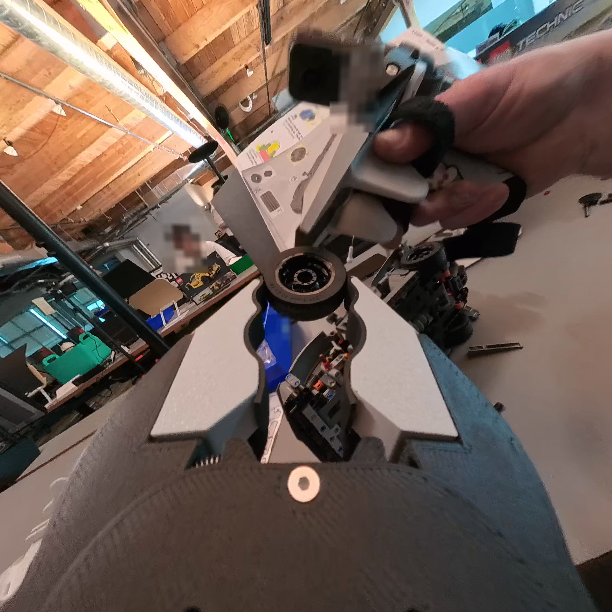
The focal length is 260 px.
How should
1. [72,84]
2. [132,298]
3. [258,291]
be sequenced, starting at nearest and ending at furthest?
[258,291] → [132,298] → [72,84]

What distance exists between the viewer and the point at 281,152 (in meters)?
0.504

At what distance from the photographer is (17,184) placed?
12.700 feet

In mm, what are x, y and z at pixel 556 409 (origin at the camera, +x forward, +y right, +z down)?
(208, 202, 84)

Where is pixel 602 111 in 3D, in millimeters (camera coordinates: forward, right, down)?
(143, 165, -108)

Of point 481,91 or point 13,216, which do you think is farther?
point 13,216

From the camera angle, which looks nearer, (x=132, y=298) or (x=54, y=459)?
(x=54, y=459)

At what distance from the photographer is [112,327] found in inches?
107.56

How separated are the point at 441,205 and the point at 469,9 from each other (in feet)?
24.024

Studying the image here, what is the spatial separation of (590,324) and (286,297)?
30.6 centimetres

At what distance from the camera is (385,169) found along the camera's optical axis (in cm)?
14.8

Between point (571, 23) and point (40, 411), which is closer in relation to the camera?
point (571, 23)

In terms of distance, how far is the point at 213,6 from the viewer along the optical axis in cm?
335.9

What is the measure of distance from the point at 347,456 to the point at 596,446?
179 millimetres

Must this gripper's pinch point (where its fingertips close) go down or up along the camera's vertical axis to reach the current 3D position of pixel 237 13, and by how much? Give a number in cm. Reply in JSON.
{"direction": "up", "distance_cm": 389.6}

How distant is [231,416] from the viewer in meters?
0.065

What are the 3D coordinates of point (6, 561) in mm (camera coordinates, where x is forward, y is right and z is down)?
(419, -489, 418)

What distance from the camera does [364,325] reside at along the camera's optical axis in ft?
0.315

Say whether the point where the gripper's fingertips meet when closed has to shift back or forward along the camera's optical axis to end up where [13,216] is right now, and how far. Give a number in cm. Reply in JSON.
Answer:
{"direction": "forward", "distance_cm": 56.8}

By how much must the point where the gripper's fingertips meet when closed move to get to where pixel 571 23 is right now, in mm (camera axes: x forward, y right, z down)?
(307, 473, -490)

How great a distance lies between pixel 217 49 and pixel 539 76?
609.3cm

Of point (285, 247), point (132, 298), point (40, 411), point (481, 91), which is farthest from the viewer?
point (132, 298)

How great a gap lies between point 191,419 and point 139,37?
4035 millimetres

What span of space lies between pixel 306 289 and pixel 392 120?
10.9cm

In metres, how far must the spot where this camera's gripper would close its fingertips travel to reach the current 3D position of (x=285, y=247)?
0.300

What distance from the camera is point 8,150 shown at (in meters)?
3.248

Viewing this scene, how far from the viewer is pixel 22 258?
4.757m
